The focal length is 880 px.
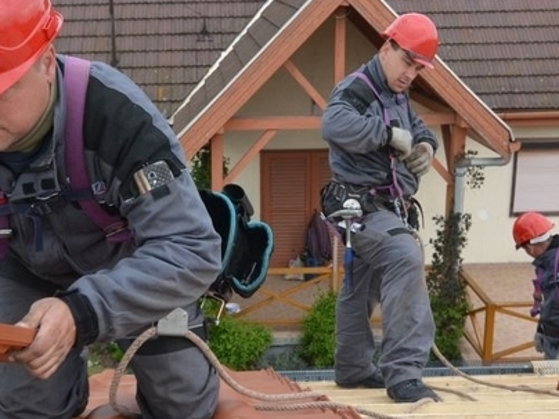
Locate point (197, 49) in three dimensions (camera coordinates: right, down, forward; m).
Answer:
(-1.18, -2.28, 12.54)

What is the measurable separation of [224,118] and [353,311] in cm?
446

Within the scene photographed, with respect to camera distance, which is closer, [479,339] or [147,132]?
[147,132]

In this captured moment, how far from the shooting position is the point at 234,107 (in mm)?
9554

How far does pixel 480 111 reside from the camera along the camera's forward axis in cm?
999

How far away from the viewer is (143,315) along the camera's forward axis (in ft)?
8.04

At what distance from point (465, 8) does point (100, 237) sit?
12.1 metres

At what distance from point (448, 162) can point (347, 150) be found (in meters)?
5.90

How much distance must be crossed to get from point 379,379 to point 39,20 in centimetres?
405

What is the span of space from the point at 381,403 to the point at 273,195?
8.25 meters

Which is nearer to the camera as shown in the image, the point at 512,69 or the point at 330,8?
the point at 330,8

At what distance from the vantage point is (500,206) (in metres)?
13.8

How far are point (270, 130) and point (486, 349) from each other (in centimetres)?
358

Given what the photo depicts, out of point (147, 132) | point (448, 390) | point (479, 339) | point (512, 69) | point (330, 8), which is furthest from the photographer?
point (512, 69)

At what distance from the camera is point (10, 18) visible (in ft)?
7.39

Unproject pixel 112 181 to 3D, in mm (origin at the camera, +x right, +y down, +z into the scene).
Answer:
(-491, -81, 2570)

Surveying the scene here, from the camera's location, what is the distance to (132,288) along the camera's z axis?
239 cm

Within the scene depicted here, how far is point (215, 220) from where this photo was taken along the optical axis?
3.33 m

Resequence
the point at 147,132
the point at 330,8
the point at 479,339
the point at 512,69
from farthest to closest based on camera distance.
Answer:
the point at 512,69 → the point at 479,339 → the point at 330,8 → the point at 147,132

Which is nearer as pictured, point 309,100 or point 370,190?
point 370,190

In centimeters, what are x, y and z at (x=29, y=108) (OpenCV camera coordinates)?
(-69, -28, 239)

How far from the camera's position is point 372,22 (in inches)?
380

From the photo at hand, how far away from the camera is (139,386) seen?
114 inches
